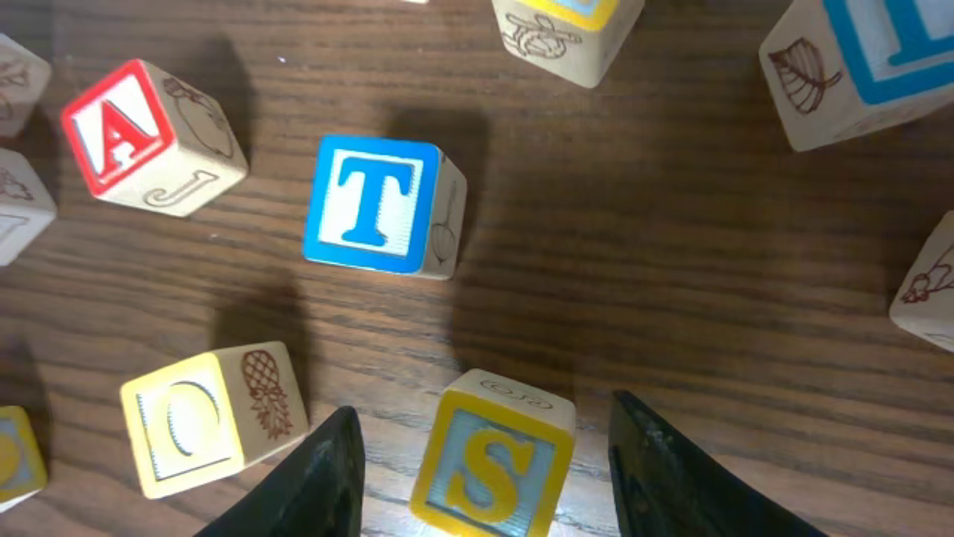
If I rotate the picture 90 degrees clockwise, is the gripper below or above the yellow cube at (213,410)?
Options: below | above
below

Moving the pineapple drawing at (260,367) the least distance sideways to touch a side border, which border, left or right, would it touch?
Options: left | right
left

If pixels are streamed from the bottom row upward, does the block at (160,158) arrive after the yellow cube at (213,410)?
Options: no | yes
yes

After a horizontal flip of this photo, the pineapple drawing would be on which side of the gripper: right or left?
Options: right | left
right

